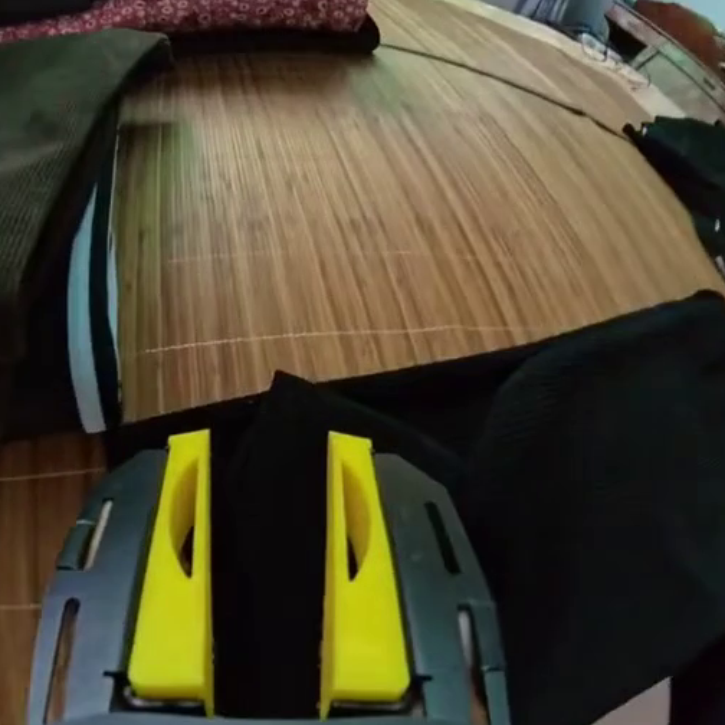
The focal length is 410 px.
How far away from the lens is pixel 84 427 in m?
0.168

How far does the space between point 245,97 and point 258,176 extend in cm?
15.3

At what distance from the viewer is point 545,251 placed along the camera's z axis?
15.36 inches

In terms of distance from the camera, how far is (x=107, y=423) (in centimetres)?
16.8

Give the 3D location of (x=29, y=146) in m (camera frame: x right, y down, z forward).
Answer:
(-0.152, -0.119, 0.144)

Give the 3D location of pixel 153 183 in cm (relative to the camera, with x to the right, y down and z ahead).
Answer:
(-15.9, -15.4, 28.9)

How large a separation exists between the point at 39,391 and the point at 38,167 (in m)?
0.106

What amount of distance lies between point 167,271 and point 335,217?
0.137 meters

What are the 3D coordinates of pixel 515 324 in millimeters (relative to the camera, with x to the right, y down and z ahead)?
(123, -33, 323)

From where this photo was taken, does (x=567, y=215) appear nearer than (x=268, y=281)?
No

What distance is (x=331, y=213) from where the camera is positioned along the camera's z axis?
0.319m

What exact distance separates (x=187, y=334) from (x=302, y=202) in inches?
6.02

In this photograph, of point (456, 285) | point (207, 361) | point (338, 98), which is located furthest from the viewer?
point (338, 98)

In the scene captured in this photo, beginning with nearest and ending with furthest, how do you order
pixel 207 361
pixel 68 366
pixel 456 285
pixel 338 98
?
pixel 68 366 < pixel 207 361 < pixel 456 285 < pixel 338 98

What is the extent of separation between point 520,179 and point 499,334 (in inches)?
9.88

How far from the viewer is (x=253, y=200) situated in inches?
11.98

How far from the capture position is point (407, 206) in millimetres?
353

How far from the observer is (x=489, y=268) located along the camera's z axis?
1.134 feet

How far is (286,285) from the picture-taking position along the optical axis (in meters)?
0.270

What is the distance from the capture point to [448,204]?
373mm

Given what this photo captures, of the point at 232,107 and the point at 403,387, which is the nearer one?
the point at 403,387

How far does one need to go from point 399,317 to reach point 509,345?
91mm

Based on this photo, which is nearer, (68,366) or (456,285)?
(68,366)
